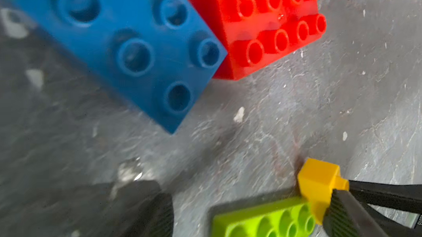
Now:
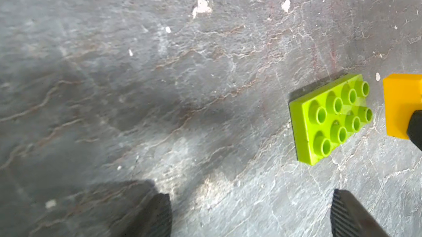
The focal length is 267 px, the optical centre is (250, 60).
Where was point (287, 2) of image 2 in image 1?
[240, 110]
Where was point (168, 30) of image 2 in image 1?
[75, 235]
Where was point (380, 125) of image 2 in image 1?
hidden
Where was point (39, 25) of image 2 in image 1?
out of view
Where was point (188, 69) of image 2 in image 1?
out of view
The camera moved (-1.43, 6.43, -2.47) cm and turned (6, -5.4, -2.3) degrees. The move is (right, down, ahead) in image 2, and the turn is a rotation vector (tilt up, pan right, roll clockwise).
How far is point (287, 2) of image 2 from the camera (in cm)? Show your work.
Match in image 1: (240, 110)
Lens distortion: small
With the camera's turn undone = (240, 110) rotated by (-6, 5.4, 2.3) degrees = (263, 140)
Shift in y = 140 - 2 = 138 px
Pixels from centre = 140 - 60 = 80 px
Depth = (focal length * move down - pixels from centre * move ahead) / shift = (267 * 6.43 - 80 * (-2.47)) / 138 = (1716.81 - (-197.6)) / 138 = 1914.41 / 138 = 13.9 cm
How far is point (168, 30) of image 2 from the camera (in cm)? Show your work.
Match in image 1: (75, 235)
Lens distortion: small, but non-square pixels can throw off triangulation
Depth by eye ~ 10.1 cm
